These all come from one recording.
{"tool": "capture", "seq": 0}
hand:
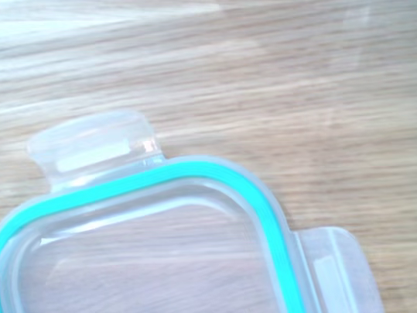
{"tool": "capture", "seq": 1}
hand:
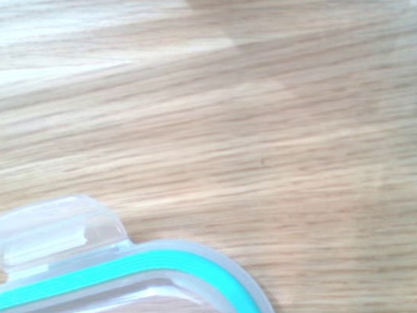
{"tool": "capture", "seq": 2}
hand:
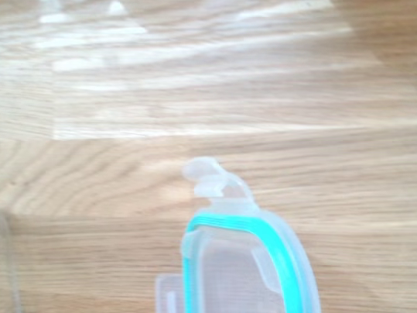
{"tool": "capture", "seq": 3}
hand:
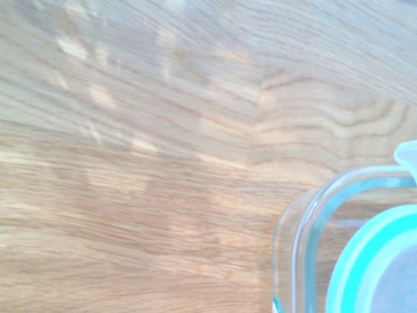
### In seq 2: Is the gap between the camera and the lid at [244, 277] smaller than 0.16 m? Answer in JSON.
{"value": false}

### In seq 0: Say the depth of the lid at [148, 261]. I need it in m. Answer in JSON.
{"value_m": 0.191}

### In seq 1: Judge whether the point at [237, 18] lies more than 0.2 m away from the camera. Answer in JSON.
{"value": false}

